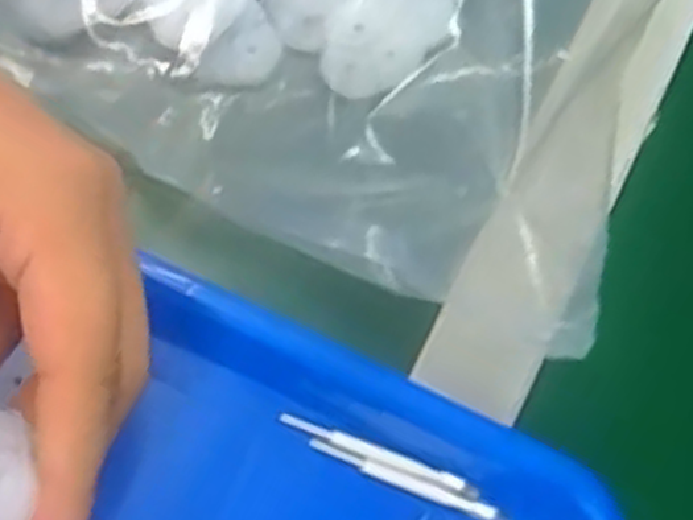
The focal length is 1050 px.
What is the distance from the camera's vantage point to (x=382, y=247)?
1.097 feet

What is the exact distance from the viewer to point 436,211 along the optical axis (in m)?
0.327

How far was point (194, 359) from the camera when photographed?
359 millimetres

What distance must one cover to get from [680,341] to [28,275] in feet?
1.898

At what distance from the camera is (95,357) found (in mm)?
231

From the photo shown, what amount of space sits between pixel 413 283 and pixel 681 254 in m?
0.407

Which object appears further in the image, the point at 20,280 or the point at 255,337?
the point at 255,337

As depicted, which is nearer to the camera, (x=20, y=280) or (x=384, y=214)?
(x=20, y=280)

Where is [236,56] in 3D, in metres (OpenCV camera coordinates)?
(-0.040, -0.075, 0.384)

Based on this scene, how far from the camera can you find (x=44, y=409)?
22.8 cm

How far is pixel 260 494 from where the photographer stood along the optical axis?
0.356m

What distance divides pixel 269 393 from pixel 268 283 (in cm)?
3.9

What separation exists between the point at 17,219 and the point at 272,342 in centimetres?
13.1

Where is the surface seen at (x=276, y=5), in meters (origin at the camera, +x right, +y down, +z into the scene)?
(-0.026, -0.094, 0.385)

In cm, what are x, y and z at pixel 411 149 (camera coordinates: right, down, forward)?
(2.0, -3.5, 33.9)

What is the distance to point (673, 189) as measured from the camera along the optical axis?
0.673 m

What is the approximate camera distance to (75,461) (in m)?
0.229

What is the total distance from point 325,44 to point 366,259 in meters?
0.095

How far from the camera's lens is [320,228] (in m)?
0.341
